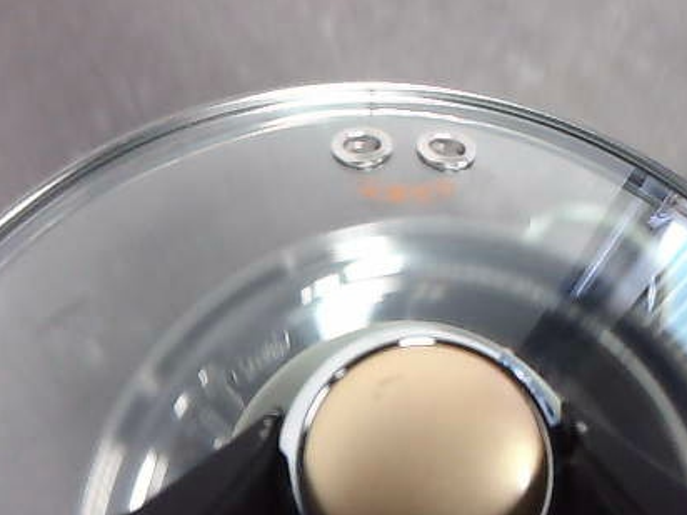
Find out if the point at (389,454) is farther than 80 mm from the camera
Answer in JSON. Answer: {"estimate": true}
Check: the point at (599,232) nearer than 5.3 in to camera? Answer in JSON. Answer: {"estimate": false}
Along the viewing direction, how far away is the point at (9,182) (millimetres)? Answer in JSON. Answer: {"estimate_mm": 490}
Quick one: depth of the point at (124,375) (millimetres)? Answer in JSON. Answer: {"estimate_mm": 199}
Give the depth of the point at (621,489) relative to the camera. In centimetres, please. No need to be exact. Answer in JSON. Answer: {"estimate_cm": 9}
